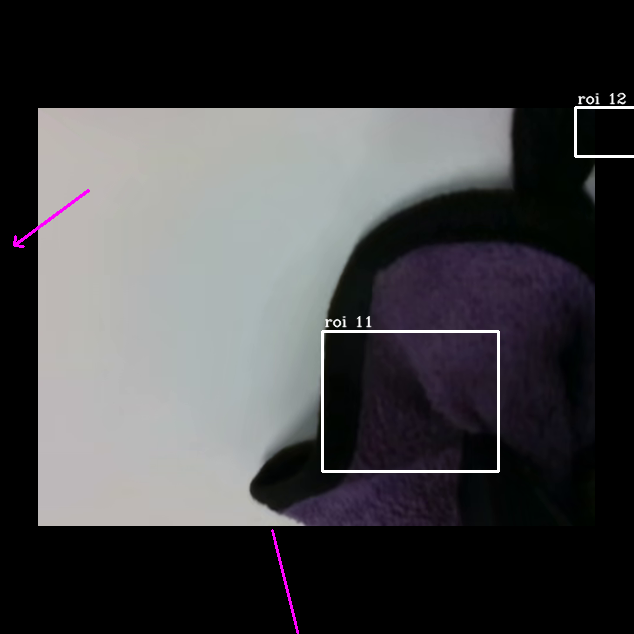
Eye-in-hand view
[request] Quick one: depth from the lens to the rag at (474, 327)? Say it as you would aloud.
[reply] four inches
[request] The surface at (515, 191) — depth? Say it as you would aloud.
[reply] four inches
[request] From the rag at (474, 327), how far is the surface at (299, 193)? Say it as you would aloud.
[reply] two inches
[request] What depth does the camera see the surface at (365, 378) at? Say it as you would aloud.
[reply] five inches
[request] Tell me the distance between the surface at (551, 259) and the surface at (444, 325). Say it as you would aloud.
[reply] one inch
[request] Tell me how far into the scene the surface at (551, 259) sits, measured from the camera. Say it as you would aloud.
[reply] four inches
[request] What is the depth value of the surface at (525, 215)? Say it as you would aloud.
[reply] four inches
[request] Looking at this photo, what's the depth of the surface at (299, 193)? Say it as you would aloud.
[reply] four inches
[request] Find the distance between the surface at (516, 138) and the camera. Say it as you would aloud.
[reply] four inches
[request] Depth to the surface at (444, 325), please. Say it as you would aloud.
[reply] four inches
